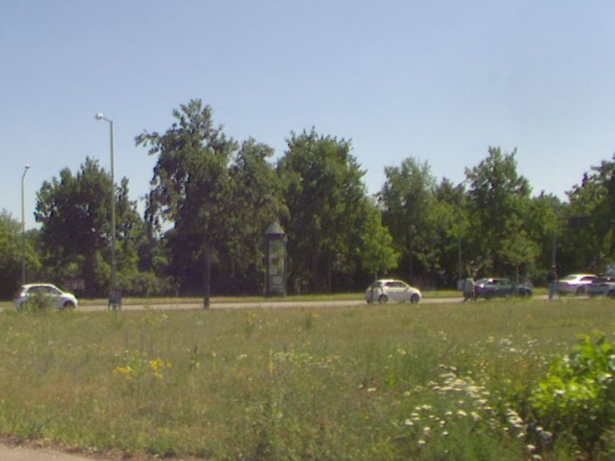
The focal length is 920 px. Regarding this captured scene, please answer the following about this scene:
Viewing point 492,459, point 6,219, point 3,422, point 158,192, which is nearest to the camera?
point 492,459

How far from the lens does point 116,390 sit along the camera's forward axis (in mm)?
11091

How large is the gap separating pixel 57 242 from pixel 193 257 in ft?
42.4

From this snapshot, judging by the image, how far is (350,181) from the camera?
78332 mm

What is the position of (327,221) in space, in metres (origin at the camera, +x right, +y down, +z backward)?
(1.35, -0.71, -79.36)

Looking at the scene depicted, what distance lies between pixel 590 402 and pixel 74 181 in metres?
65.0

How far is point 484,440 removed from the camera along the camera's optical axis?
7048mm

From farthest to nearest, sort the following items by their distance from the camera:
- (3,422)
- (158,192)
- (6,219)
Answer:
(6,219) > (158,192) > (3,422)

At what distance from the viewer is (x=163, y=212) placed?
47799 millimetres

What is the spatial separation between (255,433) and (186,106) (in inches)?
1662

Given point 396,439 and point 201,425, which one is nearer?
point 396,439

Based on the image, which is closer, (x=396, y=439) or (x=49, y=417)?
(x=396, y=439)

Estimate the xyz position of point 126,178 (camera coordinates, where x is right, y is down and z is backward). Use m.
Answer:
(-14.62, -4.05, -73.18)

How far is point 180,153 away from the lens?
1847 inches

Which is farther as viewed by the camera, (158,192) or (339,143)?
(339,143)

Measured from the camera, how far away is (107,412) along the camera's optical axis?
30.2 ft

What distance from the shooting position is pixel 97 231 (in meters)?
70.9

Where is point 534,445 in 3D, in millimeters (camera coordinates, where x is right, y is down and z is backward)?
(1683, 1585, -7397)

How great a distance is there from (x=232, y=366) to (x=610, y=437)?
9.07 m

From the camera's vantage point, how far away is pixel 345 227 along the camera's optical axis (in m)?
79.3

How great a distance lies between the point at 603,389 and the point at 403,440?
4.74 feet

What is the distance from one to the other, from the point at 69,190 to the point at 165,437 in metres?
64.3

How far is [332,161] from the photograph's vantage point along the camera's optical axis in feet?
254
